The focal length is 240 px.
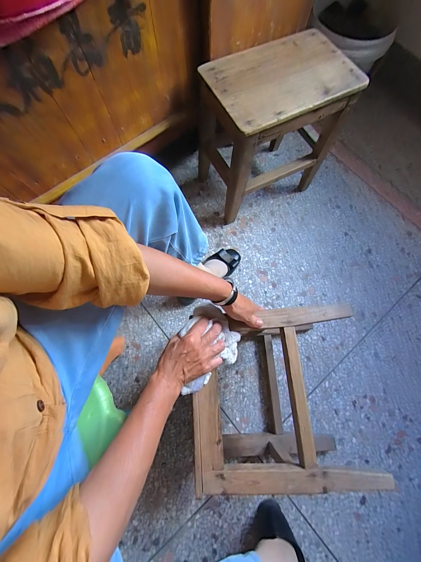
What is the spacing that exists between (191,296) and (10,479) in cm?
26.6

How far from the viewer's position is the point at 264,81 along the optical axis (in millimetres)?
509

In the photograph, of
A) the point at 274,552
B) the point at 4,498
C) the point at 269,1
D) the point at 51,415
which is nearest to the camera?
the point at 4,498

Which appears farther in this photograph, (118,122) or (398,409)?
(398,409)

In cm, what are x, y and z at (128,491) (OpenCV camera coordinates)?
(-9.2, 23.6, 26.5)

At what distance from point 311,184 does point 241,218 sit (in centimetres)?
29.4

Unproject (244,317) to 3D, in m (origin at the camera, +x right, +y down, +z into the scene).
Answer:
(0.062, 0.067, 0.431)

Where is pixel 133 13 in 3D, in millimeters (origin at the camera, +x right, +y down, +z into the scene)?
(-133, -463, 407)

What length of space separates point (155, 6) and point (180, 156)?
0.40 meters

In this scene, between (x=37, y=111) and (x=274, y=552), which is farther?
(x=274, y=552)

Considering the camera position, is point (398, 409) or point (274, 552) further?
point (398, 409)

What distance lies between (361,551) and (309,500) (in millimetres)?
145

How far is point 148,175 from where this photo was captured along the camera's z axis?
0.964ft

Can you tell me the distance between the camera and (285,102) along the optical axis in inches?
19.24

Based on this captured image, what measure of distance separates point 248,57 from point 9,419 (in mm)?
768

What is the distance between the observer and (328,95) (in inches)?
19.61

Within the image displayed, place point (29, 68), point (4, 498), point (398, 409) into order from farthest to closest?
point (398, 409) > point (29, 68) > point (4, 498)

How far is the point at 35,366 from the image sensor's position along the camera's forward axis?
281 millimetres

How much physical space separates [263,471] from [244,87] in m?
0.75

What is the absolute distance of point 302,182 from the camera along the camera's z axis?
791mm

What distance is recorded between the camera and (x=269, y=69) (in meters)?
0.53

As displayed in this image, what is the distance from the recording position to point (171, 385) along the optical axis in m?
0.37

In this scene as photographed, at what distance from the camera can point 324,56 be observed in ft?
1.78
